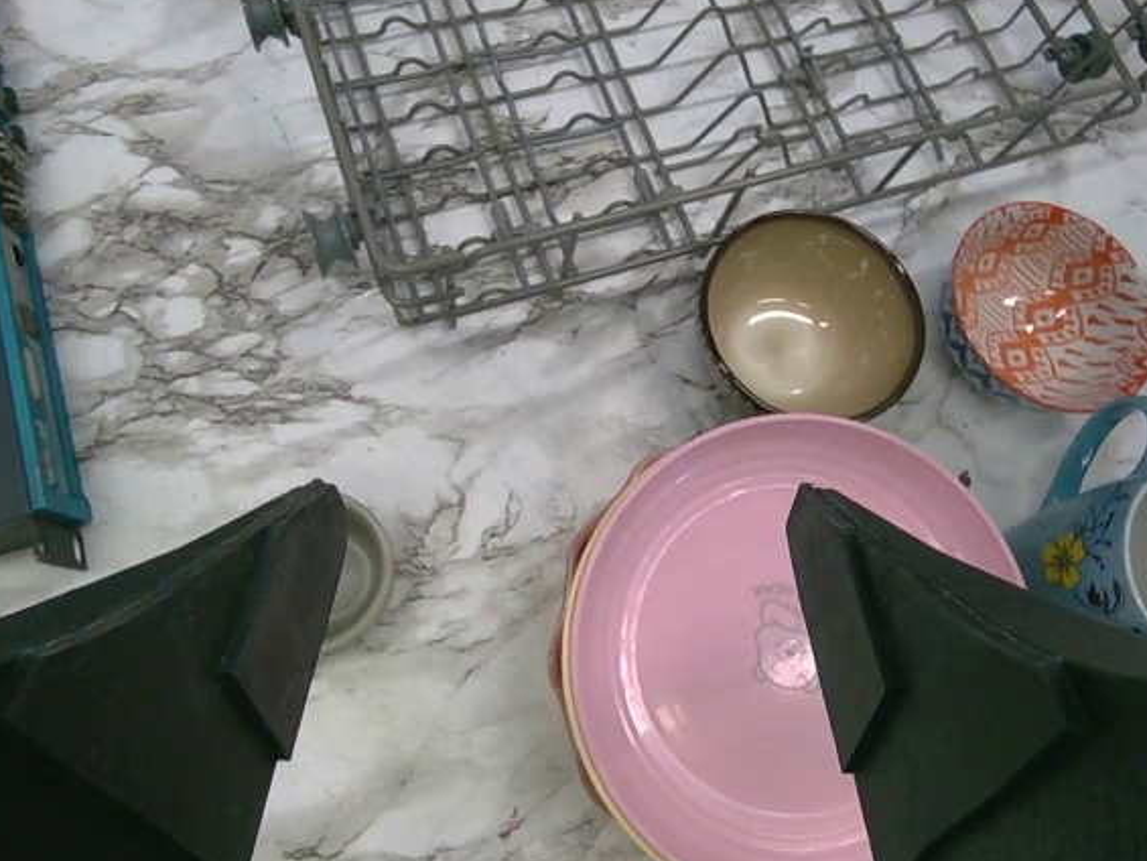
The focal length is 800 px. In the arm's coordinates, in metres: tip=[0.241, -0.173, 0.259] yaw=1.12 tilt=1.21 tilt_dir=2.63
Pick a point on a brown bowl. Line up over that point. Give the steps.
Brown bowl: at (813, 313)
Going straight down, the gripper lands at: (512, 611)
Offset right in the image ~ 0.155 m
Offset up in the image ~ 0.155 m
Image right, in the arm's axes = (cos(yaw), sin(yaw)) = (cos(1.12), sin(1.12)) = (0.436, 0.900)
Image up, in the arm's axes = (-sin(yaw), cos(yaw)) = (-0.900, 0.436)
Move = offset right * image right + offset up * image up = 0.155 * (0.436, 0.900) + 0.155 * (-0.900, 0.436) = (-0.072, 0.207) m
New position = tip + move = (0.241, -0.173) + (-0.072, 0.207) = (0.169, 0.034) m
Distance to move = sqrt((-0.072)**2 + 0.207**2) = 0.219 m
Already lined up (within 0.02 m)? 0.219 >= 0.02, so no
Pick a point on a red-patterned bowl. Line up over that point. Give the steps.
Red-patterned bowl: at (1056, 309)
Going straight down, the gripper lands at: (512, 611)
Offset right in the image ~ 0.304 m
Offset up in the image ~ 0.167 m
Image right, in the arm's axes = (cos(yaw), sin(yaw)) = (cos(1.12), sin(1.12)) = (0.436, 0.900)
Image up, in the arm's axes = (-sin(yaw), cos(yaw)) = (-0.900, 0.436)
Move = offset right * image right + offset up * image up = 0.304 * (0.436, 0.900) + 0.167 * (-0.900, 0.436) = (-0.018, 0.346) m
New position = tip + move = (0.241, -0.173) + (-0.018, 0.346) = (0.223, 0.173) m
Distance to move = sqrt((-0.018)**2 + 0.346**2) = 0.346 m
Already lined up (within 0.02 m)? 0.346 >= 0.02, so no
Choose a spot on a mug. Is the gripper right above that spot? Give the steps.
Mug: at (1119, 553)
Going straight down, the gripper lands at: (512, 611)
Offset right in the image ~ 0.234 m
Offset up in the image ~ 0.014 m
Image right, in the arm's axes = (cos(yaw), sin(yaw)) = (cos(1.12), sin(1.12)) = (0.436, 0.900)
Image up, in the arm's axes = (-sin(yaw), cos(yaw)) = (-0.900, 0.436)
Move = offset right * image right + offset up * image up = 0.234 * (0.436, 0.900) + 0.014 * (-0.900, 0.436) = (0.089, 0.217) m
New position = tip + move = (0.241, -0.173) + (0.089, 0.217) = (0.330, 0.044) m
Distance to move = sqrt(0.089**2 + 0.217**2) = 0.235 m
Lined up (within 0.02 m)? 0.235 >= 0.02, so no
